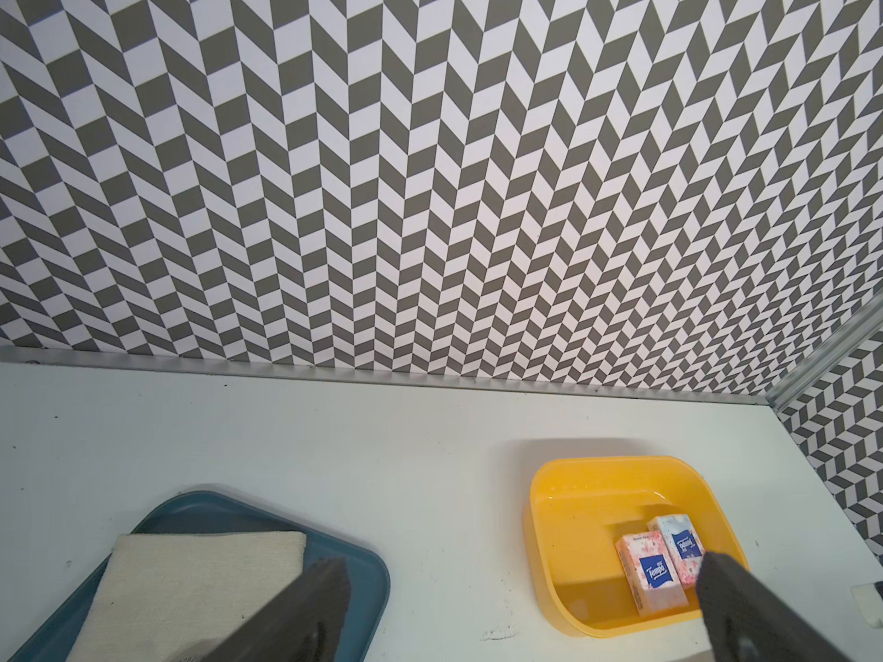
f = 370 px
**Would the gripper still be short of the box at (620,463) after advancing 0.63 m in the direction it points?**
No.

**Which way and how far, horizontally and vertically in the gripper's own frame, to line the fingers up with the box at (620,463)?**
The gripper should go 0.154 m to the right and 0.240 m down.

